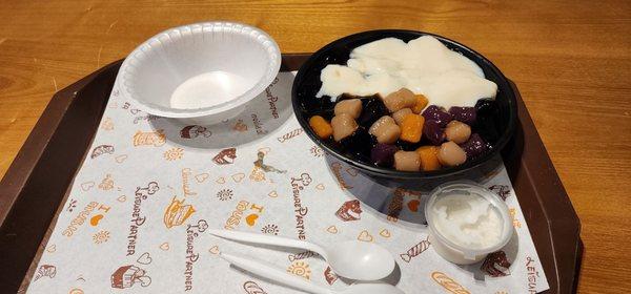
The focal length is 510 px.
1. Looking at this photo, what's the depth of the white creamy topping at pixel <408, 74>?
41.7 cm
2. What would a ruler say the dessert bowl at pixel <325, 105> is, lengthwise?
17.6 cm
3. From the image, estimate how long the white plastic bowl at pixel <201, 70> really is.
14.8 cm
4. The white creamy topping at pixel <408, 74>: how long?
14.3 cm
